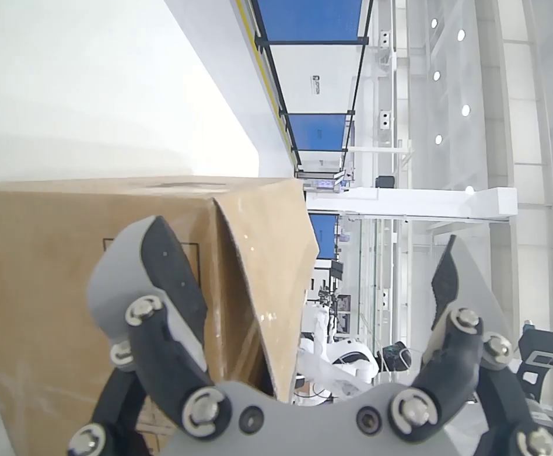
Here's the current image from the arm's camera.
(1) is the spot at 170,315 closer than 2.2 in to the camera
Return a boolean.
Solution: false
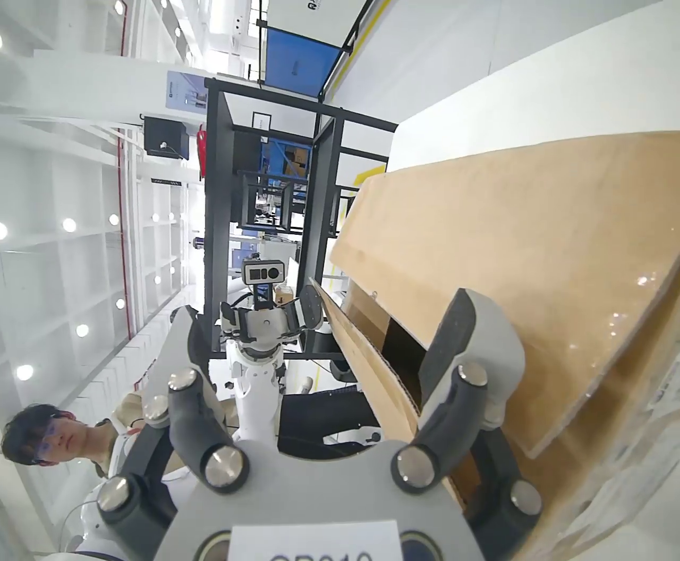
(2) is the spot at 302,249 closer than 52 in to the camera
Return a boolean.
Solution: true
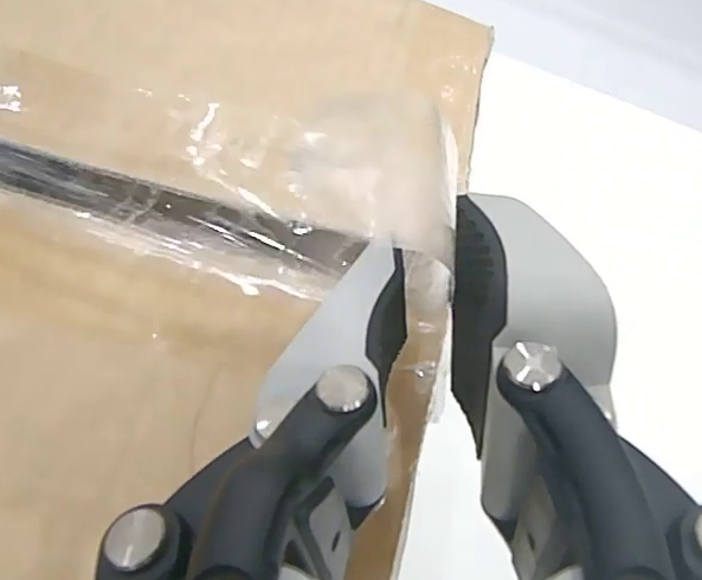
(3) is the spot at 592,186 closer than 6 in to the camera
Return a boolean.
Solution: false
